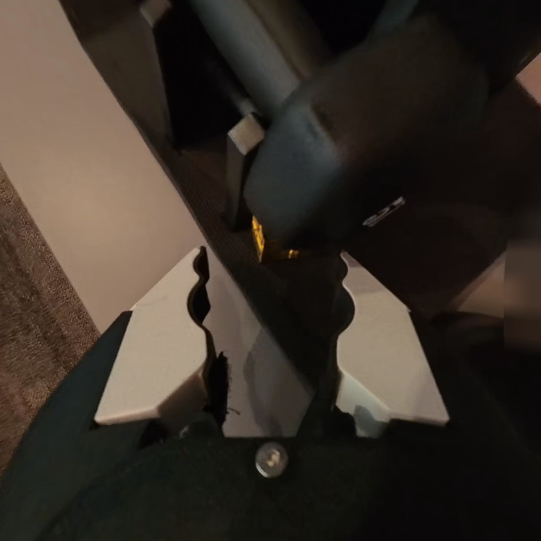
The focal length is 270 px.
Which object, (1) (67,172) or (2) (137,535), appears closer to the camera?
(2) (137,535)

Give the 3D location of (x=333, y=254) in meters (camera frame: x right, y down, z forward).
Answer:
(0.041, -0.010, 0.173)

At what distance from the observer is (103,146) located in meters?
0.18

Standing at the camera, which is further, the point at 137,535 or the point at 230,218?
the point at 230,218

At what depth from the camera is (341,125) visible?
0.208 ft

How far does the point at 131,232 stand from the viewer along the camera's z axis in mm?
167

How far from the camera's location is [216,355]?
0.507 feet

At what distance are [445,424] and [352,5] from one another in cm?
17.3

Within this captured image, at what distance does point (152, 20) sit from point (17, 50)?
151mm

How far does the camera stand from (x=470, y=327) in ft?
0.51

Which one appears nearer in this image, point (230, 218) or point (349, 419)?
point (349, 419)

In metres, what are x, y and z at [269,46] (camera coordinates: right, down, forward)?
(0.000, -0.077, 0.093)

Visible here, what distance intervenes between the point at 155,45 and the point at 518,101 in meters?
0.33

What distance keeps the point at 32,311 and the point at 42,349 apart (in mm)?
113

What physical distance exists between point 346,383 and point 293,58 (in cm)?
10.4

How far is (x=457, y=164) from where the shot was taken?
0.22m

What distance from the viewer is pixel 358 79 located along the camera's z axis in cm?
6.4

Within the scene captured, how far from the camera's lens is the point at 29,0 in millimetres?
199

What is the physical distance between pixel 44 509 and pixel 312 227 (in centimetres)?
8.6

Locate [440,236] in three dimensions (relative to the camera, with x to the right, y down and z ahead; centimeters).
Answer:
(12.3, -2.4, 19.0)

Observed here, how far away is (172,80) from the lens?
0.14 meters
